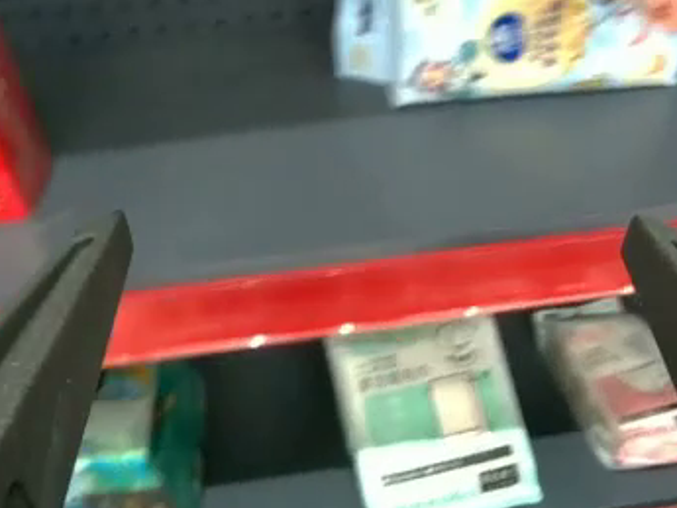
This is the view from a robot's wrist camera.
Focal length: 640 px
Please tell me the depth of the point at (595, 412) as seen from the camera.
Estimated at 72.4 centimeters.
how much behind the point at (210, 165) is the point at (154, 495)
That's about 15.5 centimeters.
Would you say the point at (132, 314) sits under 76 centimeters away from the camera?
yes
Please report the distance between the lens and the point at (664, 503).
Roughly 67.1 centimeters.
